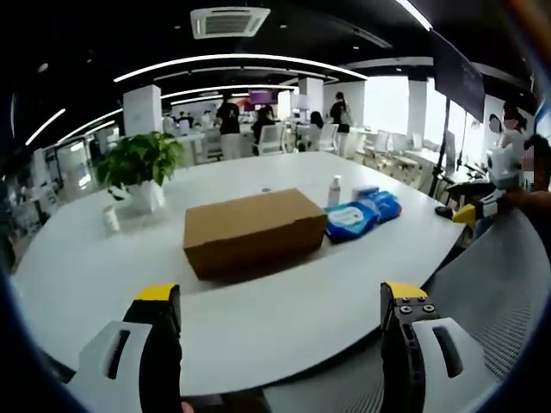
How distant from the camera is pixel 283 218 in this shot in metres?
0.37

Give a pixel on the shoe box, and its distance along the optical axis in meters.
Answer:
[252, 231], 0.331 meters

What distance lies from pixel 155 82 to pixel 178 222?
6.17 metres

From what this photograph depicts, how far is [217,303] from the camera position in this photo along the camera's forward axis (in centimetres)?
28.2

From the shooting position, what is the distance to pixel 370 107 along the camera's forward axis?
15.502ft

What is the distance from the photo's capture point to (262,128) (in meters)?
2.62

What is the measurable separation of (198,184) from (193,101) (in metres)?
6.63

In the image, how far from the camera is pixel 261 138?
2.70 metres

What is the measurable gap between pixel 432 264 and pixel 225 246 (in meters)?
0.49

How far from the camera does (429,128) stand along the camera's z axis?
3261 millimetres

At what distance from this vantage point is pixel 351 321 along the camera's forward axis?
0.806 ft

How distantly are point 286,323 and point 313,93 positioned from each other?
712.0cm

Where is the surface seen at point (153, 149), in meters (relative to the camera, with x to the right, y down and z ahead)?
(-0.437, -0.191, 0.489)

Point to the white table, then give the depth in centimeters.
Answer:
[284, 318], 26.1 centimeters

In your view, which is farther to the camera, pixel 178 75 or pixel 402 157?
pixel 178 75

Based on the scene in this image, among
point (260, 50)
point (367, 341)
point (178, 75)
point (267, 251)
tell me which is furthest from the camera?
point (178, 75)

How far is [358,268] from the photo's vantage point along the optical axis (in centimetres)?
35.2

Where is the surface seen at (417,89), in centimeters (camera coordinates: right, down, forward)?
(368.2, -313.0, 314.2)

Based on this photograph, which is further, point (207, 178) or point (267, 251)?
point (207, 178)
